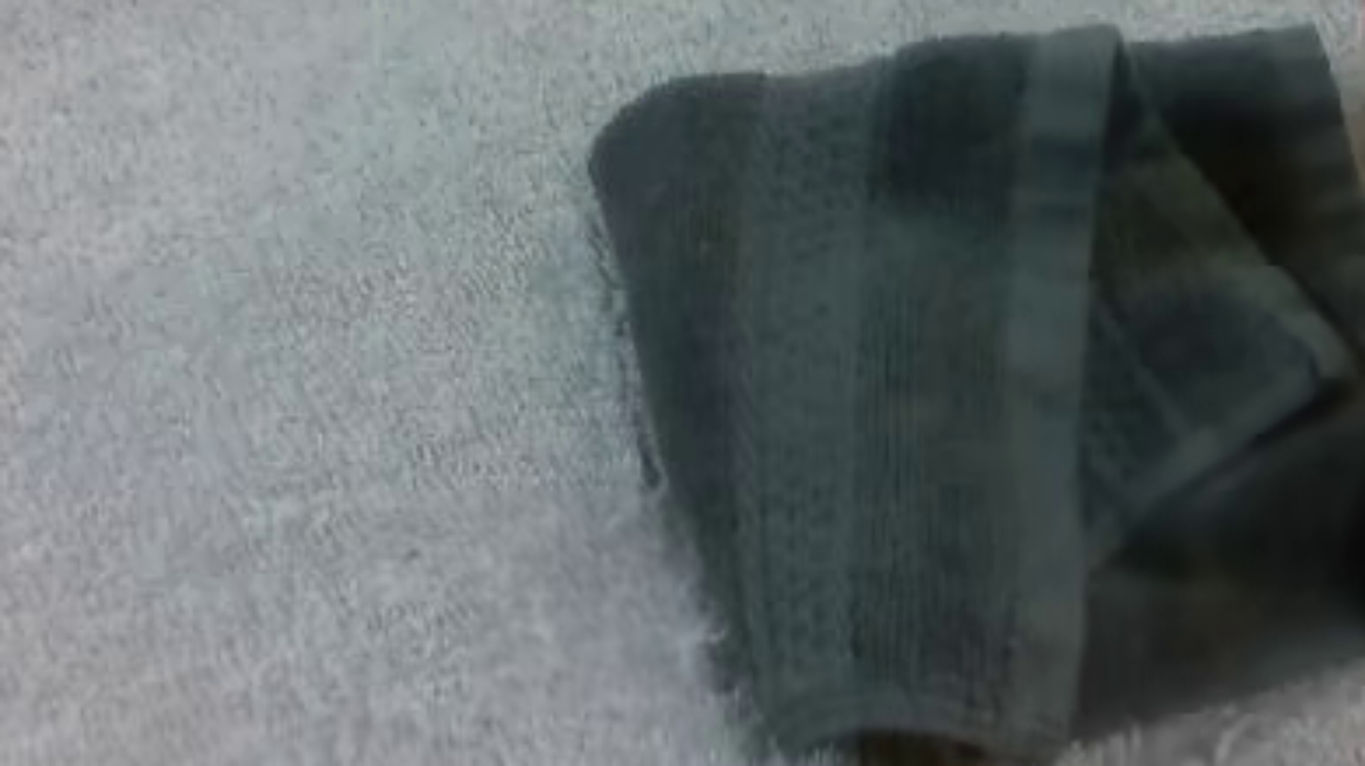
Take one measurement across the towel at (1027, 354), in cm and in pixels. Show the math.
Actual size ≈ 13.5 cm
Endpoints: (967, 40), (1098, 724)
Apparent size = √((1098 - 967)² + (724 - 40)²) = 696 px
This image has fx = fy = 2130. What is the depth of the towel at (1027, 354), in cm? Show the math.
Distance = focal length × actual size / apparent size = 2130 × 13.5 / 696 = 41.3 cm
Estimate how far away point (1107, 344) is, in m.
0.394
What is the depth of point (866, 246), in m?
0.397
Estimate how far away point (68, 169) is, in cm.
39.5
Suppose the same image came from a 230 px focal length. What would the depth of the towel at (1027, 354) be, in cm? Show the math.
Distance = focal length × actual size / apparent size = 230 × 13.5 / 696 = 4.5 cm
